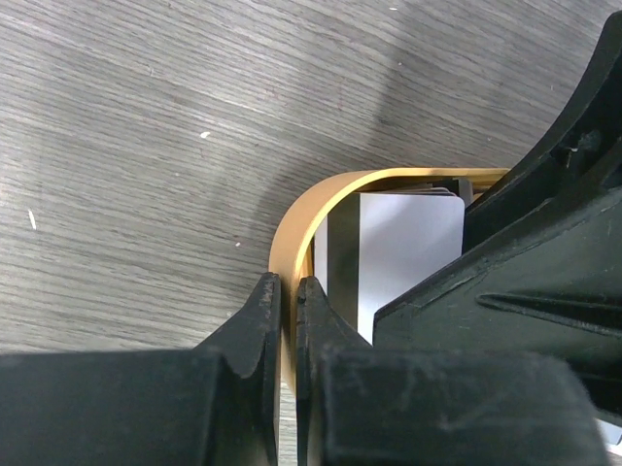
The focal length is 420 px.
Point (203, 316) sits 173 millimetres from the camera.
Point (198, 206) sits 164 millimetres from the camera.
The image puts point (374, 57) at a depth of 177 millimetres.
